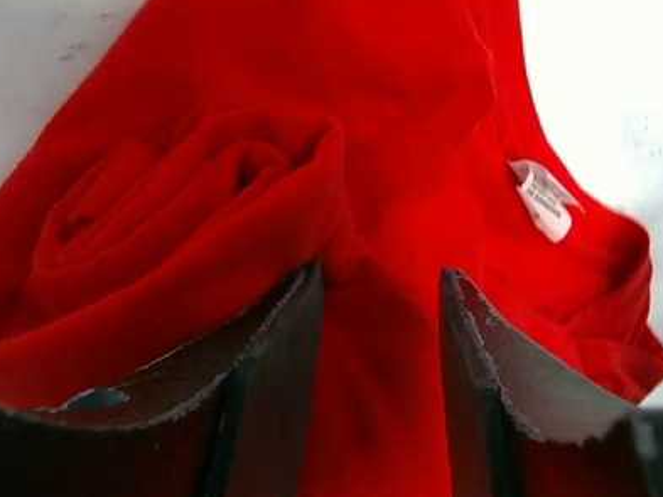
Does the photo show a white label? yes
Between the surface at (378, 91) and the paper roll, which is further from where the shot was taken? The camera can't see the paper roll from here.
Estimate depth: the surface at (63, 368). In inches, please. 4.9 inches
